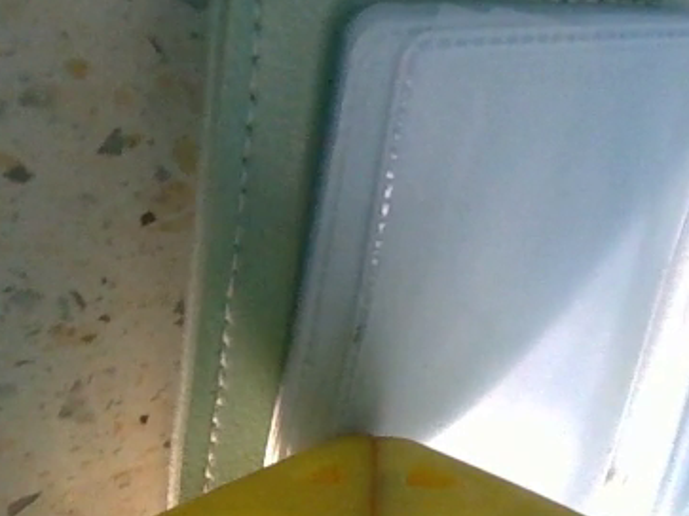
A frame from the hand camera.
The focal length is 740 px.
Operator: From the camera's point of view, is the spot at pixel <614, 410> or the spot at pixel <547, 2> farther away?
Robot: Comparing how far the spot at pixel <547, 2> and the spot at pixel <614, 410> are from the camera, the farther is the spot at pixel <614, 410>.
Operator: In this image, which is closer: the spot at pixel <589, 173> or the spot at pixel <84, 162>?
Robot: Looking at the spot at pixel <589, 173> and the spot at pixel <84, 162>, what sits nearer the lens is the spot at pixel <84, 162>.
Operator: Is the spot at pixel <12, 473> in excess of 3.6 cm from the lens? Answer yes or no.
Robot: Yes
